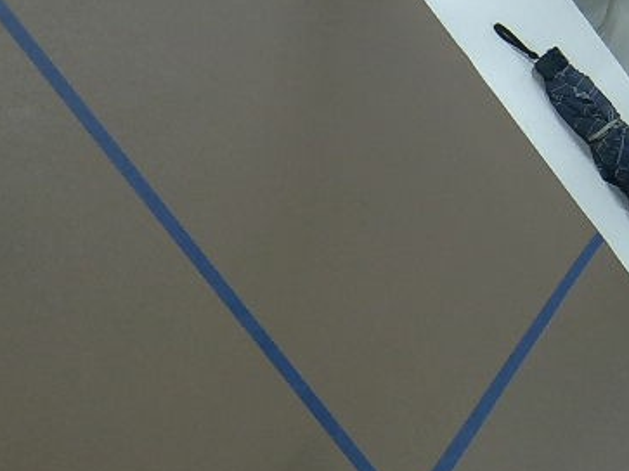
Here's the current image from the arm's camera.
1. How far off is point (453,295) from whoever took this picture? In m, please.
0.53
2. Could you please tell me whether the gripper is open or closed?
The gripper isn't visible.
3. Distance from camera: which is greater, point (337,419) or point (586,54)?
point (586,54)
4. Looking from the camera, how much further away is point (321,418) than point (6,359)? In m, please.
0.08
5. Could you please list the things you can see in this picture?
I can see a dark folded umbrella on a white surface, and a brown surface marked with blue strips.
6. Along the viewing direction, how far away is the folded umbrella at (600,125)? In m, please.
1.03
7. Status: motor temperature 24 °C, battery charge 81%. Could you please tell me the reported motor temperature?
The reported motor temperature is 24 °C.
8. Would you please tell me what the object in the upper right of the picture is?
It is a folded umbrella with a wrist strap.
